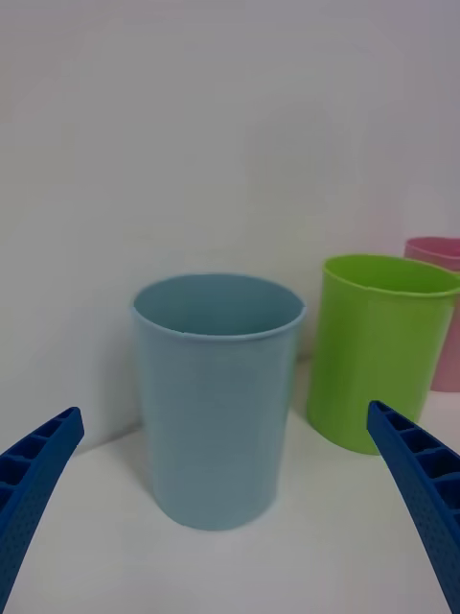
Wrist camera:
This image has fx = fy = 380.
Q1. Set the gripper width for the light blue bin @ (217, 398): how wide is it?
A1. I'd put it at 13.9cm.

Q2. which one is more distant the light blue bin @ (217, 398) or the lime green bin @ (379, 350)
A2. I'd go with the lime green bin.

Q3. Sanity check: how long is the light blue bin @ (217, 398) really?
A3. It's 26.6cm long.

Q4. Measure how far the light blue bin @ (217, 398) and the lime green bin @ (379, 350) are from each other.
A4. My estimate is 21.5cm.

